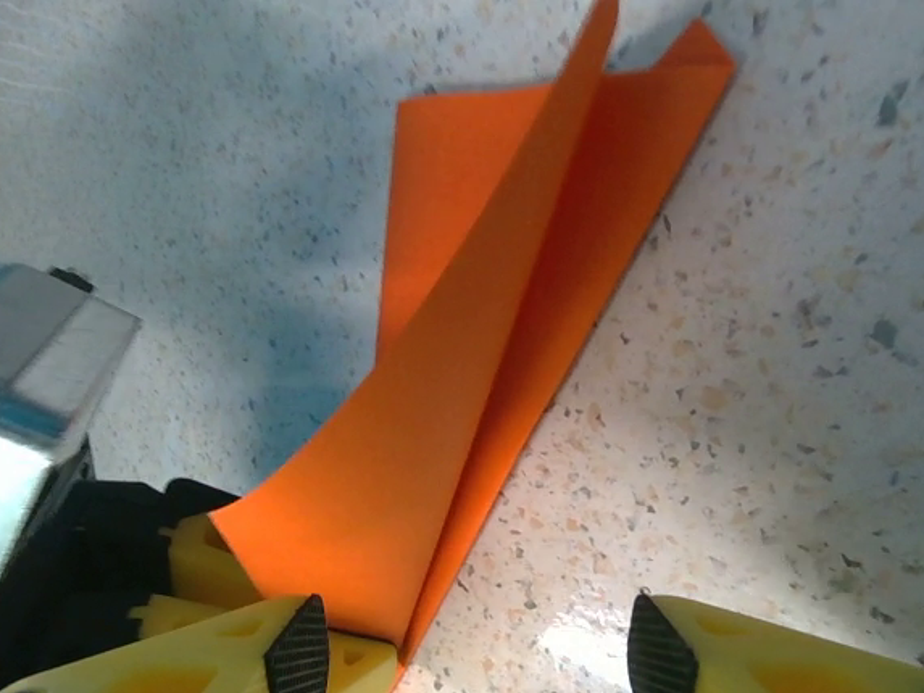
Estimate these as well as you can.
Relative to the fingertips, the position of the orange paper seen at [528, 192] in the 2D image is higher.
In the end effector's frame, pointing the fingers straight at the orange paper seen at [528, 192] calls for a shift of 1 cm to the right and 6 cm up.
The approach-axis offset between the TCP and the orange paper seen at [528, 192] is 3 cm.
